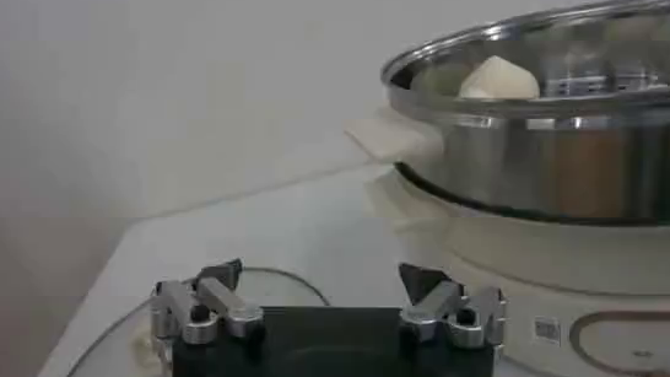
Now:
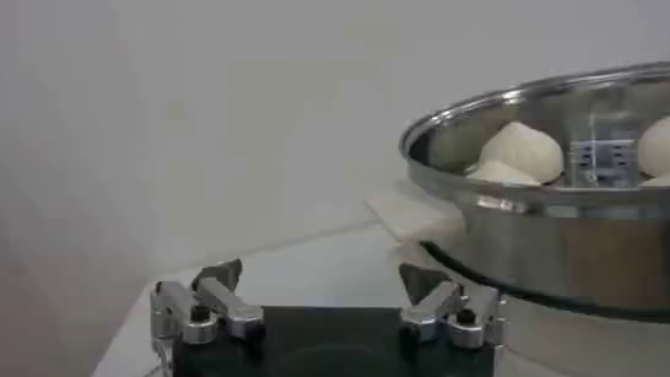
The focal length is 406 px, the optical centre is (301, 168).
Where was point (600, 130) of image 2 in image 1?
[576, 68]
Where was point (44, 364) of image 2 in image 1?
[23, 311]
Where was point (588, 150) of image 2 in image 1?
[563, 87]
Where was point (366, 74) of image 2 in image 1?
[346, 14]
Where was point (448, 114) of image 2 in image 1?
[430, 49]
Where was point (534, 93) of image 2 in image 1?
[518, 28]
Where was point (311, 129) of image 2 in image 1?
[289, 72]
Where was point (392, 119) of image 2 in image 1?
[371, 63]
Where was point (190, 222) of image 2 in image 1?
[167, 168]
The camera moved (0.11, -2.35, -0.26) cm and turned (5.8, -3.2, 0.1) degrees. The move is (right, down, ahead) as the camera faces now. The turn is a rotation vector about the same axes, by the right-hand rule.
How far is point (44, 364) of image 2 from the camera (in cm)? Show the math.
Same point in image 1: (23, 311)
Lens distortion: small
Without the rotation = (23, 311) rotated by (-5.8, 3.2, -0.1) degrees = (45, 353)
Shift in y = 353 - 364 = -11 px
Pixels from centre = 353 - 168 = 185 px
Depth = (focal length × move down - pixels from centre × move ahead) / shift = (406 × (-2.35) - 185 × (-0.26)) / (-11) = (-954.1 - (-48.1)) / (-11) = -906 / (-11) = 82.4 cm
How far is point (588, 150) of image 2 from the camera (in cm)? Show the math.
Same point in image 1: (563, 87)
Lens distortion: small
Without the rotation = (563, 87) rotated by (-5.8, 3.2, -0.1) degrees = (592, 126)
Shift in y = 126 - 150 = -24 px
Pixels from centre = 126 - 168 = -42 px
Depth = (focal length × move down - pixels from centre × move ahead) / shift = (406 × (-2.35) - (-42) × (-0.26)) / (-24) = (-954.1 - 10.92) / (-24) = -965.02 / (-24) = 40.2 cm
